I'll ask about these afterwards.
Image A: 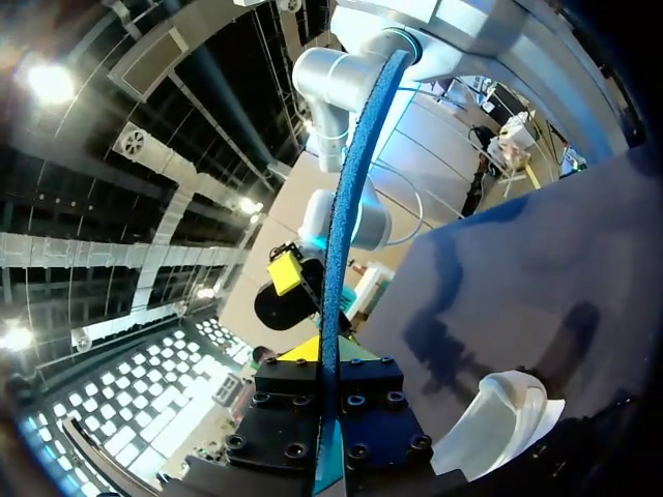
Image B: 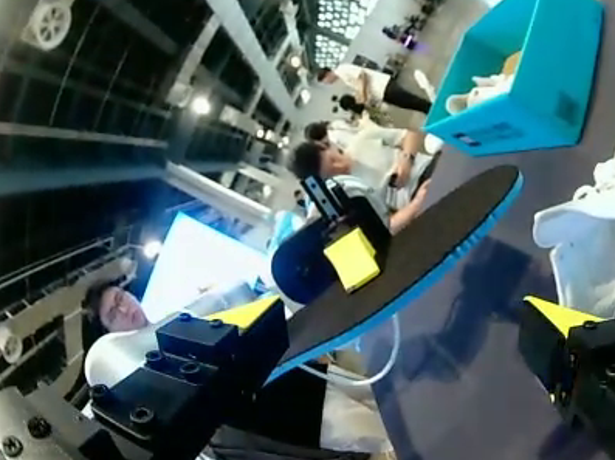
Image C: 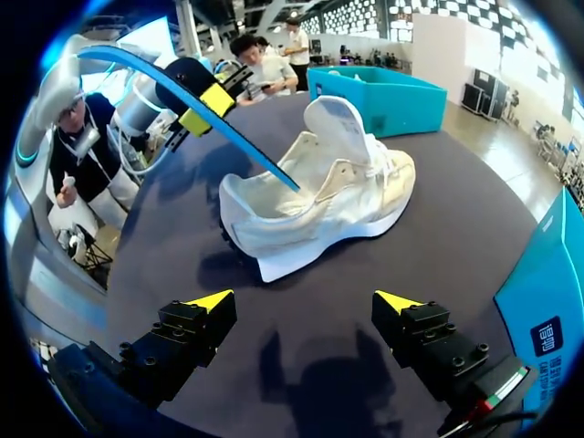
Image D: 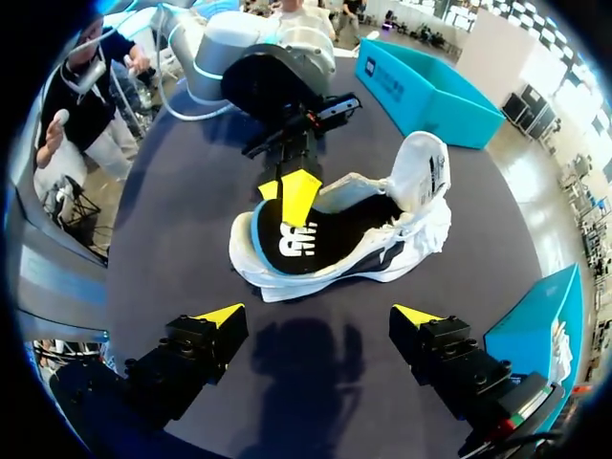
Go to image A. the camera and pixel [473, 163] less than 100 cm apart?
No
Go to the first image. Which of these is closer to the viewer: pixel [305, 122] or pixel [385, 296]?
pixel [385, 296]
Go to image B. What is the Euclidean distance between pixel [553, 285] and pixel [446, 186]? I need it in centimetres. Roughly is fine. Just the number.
51
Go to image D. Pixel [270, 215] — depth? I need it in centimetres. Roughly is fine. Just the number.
14
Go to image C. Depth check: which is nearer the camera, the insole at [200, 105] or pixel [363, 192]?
insole at [200, 105]
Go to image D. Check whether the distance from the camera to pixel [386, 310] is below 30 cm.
Yes
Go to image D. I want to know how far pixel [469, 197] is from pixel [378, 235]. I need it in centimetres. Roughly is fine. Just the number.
32
